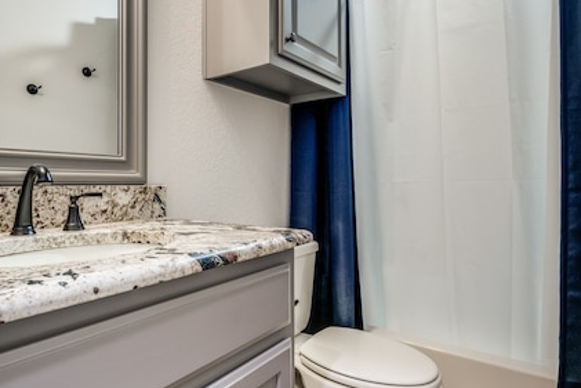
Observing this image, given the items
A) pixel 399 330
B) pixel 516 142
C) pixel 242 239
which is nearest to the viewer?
pixel 242 239

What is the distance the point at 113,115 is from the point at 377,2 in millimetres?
1139

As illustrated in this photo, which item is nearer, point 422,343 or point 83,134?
point 83,134

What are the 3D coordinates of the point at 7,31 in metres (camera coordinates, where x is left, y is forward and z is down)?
(0.63, 0.80, -0.36)

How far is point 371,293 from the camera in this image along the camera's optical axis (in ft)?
5.29

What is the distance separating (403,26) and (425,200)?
683 mm

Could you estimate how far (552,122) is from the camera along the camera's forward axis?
1.21m

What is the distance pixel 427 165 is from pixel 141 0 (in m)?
1.12

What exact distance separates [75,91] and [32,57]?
114mm

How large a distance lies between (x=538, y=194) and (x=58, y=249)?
1413 mm

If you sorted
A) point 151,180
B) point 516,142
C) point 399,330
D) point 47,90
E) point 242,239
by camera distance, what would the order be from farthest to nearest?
point 399,330 → point 516,142 → point 151,180 → point 47,90 → point 242,239

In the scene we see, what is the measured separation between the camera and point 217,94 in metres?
1.25

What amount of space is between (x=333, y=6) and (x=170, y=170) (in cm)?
81

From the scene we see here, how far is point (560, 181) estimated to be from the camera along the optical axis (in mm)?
1172

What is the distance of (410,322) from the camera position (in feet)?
5.08

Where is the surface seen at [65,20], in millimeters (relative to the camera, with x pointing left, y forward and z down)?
(561, 898, -432)

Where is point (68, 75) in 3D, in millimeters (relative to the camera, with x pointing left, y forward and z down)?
(557, 904, -297)

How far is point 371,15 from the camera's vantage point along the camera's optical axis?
154 cm

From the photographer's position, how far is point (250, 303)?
2.13 ft

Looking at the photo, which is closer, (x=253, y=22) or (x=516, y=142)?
(x=253, y=22)

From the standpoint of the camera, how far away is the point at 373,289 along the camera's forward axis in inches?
63.4

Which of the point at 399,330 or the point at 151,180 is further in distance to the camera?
the point at 399,330

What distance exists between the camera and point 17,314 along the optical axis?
0.34 meters
